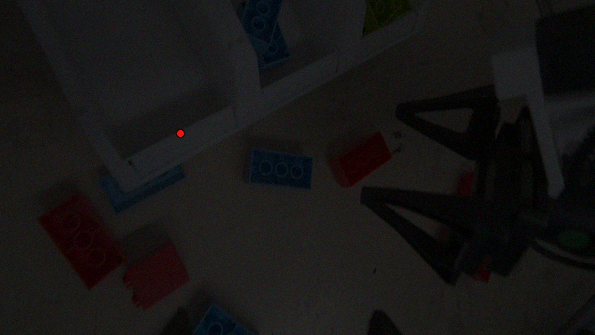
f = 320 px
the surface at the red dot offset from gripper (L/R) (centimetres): left 7.7
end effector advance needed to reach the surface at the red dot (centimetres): 17.5
